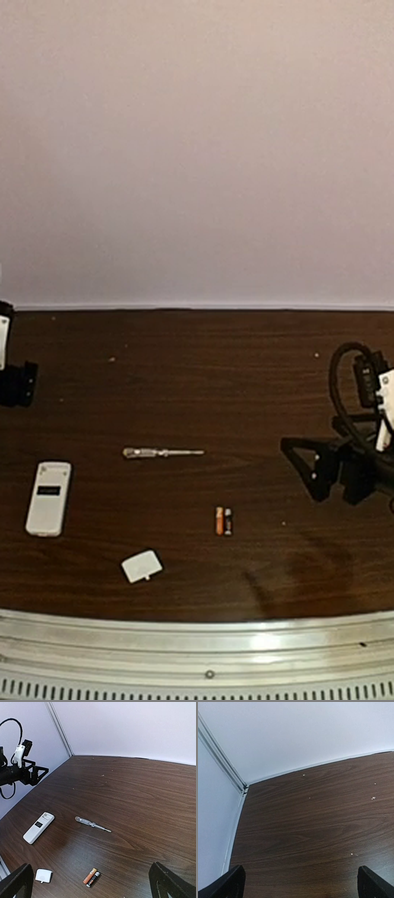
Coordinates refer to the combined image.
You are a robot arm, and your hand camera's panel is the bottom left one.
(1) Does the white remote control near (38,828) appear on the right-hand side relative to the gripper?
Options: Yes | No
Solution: No
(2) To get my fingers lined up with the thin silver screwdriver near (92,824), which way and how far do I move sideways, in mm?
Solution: Right by 8 mm.
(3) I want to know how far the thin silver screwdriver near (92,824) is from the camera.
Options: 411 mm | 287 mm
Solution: 411 mm
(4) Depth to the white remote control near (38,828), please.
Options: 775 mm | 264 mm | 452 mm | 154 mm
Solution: 452 mm
